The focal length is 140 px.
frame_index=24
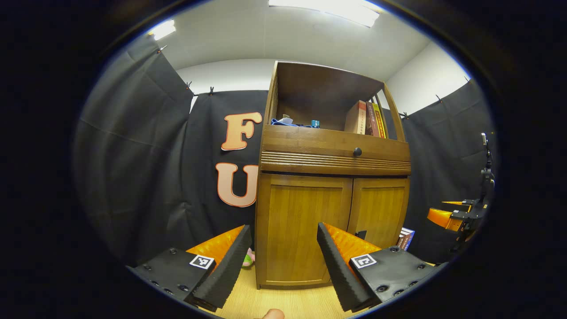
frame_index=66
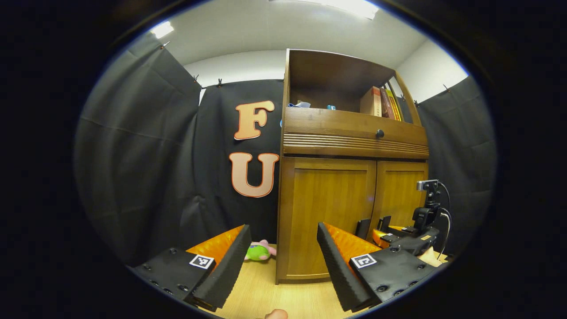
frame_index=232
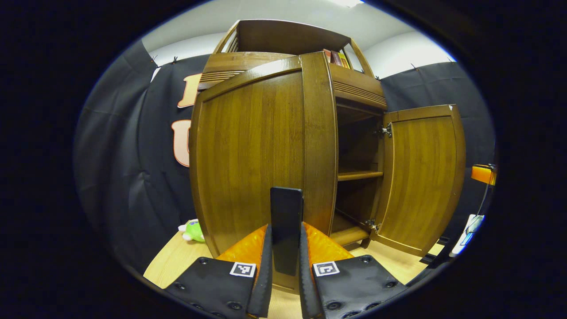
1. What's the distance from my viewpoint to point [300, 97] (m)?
0.156
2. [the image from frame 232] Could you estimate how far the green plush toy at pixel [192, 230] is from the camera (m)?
0.470
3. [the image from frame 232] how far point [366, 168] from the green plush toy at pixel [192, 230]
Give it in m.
0.788
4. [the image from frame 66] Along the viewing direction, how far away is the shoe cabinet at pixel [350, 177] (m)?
0.362
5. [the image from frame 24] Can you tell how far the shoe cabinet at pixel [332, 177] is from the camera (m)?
0.392
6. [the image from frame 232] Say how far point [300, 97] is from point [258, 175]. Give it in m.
0.124
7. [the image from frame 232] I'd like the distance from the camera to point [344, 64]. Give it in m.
0.487
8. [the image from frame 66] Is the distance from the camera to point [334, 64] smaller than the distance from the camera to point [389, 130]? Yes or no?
no
